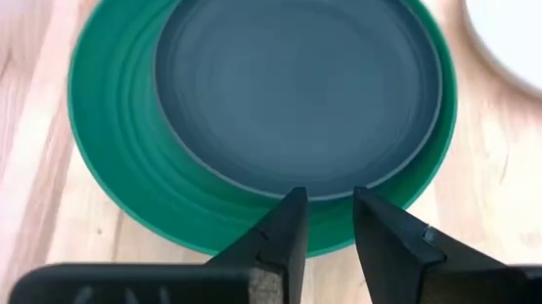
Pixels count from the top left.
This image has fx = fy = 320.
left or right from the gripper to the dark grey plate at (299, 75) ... Left
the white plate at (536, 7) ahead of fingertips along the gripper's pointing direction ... 0.23 m
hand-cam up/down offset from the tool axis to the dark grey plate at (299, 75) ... 0.02 m up
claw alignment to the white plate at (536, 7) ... 0.22 m right, 0.07 m up
